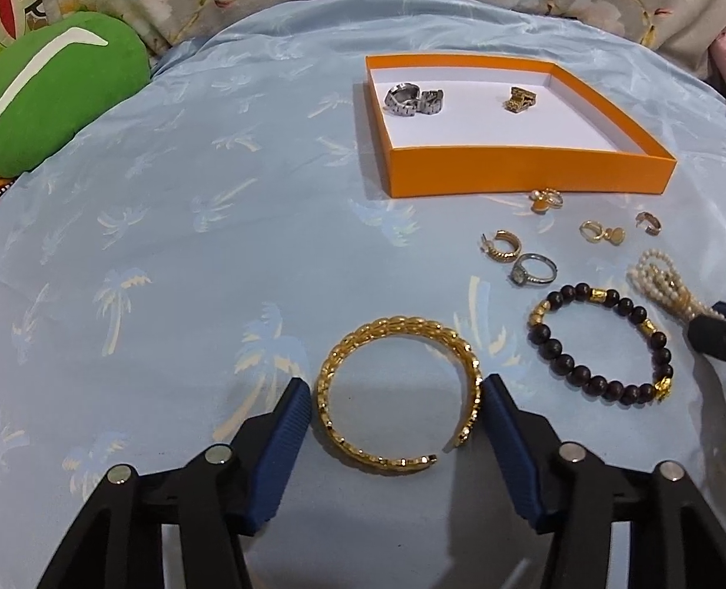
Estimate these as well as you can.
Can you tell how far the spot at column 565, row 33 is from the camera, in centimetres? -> 39.0 centimetres
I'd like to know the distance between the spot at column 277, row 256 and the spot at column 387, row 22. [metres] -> 0.431 metres
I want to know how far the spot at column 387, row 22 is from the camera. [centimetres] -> 40.1 centimetres
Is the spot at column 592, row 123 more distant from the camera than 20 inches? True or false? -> False
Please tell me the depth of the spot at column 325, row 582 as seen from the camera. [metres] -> 0.086 metres
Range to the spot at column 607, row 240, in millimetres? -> 166 millimetres
